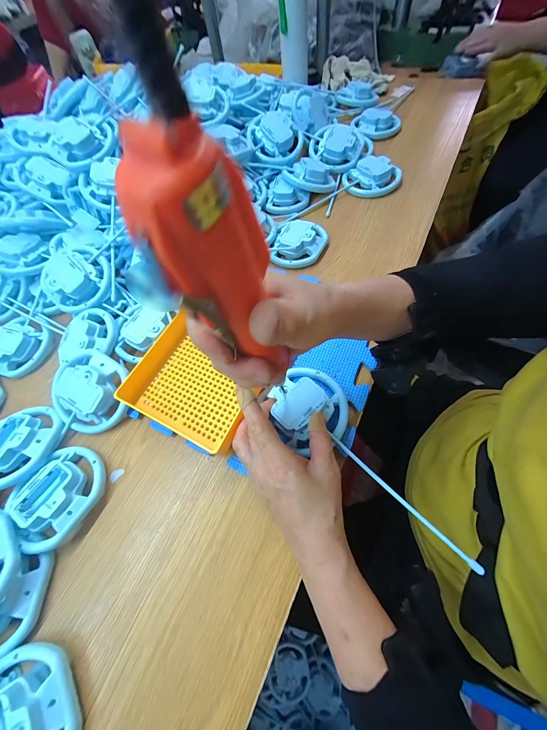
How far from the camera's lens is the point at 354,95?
0.642 m

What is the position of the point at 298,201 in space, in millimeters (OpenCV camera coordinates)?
(47, -309, 497)

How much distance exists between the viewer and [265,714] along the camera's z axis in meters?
0.629

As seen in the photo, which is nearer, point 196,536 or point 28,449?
point 196,536

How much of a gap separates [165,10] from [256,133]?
1253 millimetres

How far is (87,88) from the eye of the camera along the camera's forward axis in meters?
0.511

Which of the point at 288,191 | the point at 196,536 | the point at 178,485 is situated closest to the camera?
the point at 196,536

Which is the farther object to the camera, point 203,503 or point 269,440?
point 203,503

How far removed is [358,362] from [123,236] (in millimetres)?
411

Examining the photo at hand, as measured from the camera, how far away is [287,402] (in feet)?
0.942

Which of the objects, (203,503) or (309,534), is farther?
(203,503)

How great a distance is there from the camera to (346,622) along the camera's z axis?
0.618 ft

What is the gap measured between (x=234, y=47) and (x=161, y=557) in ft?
4.620

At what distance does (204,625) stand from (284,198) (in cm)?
60.9

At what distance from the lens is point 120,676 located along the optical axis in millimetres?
229

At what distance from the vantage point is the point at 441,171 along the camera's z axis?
1.696 ft

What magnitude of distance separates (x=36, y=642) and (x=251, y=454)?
0.845 feet

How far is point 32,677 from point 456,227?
1522 mm

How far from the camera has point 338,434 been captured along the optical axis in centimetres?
28.8

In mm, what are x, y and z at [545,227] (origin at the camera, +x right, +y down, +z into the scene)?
(1104, -557, 1067)

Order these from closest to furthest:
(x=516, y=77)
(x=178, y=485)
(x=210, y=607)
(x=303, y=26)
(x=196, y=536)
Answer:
(x=210, y=607) < (x=196, y=536) < (x=178, y=485) < (x=303, y=26) < (x=516, y=77)

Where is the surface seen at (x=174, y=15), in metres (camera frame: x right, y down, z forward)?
(-0.405, -1.428, 1.074)

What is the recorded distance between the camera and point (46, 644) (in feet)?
0.790
